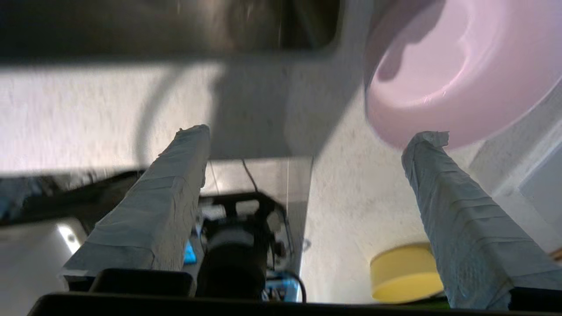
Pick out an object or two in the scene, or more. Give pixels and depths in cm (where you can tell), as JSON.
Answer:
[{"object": "counter", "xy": [359, 206]}, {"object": "pale pink bowl", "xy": [457, 74], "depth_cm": 21.6}]

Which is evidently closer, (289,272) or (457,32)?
(457,32)

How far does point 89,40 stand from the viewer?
7.28 inches

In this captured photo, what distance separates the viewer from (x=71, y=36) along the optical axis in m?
0.183

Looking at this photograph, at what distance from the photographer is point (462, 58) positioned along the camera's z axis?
0.209 m

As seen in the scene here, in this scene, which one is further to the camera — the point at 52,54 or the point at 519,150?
the point at 519,150

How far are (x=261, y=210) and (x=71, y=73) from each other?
0.912 feet

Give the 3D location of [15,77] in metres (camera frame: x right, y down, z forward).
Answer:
(-0.187, -0.058, 0.196)

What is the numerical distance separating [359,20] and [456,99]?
0.332 ft

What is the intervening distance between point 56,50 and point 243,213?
0.285 metres

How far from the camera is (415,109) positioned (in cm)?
23.1

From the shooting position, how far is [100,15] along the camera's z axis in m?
0.177

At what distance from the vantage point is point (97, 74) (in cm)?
19.8

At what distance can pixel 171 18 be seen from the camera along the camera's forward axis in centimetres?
18.1

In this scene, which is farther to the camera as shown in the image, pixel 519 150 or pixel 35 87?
pixel 519 150

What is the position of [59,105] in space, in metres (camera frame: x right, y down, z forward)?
(-0.167, -0.041, 0.210)

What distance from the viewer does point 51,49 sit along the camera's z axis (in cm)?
18.7

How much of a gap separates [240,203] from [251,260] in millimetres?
81
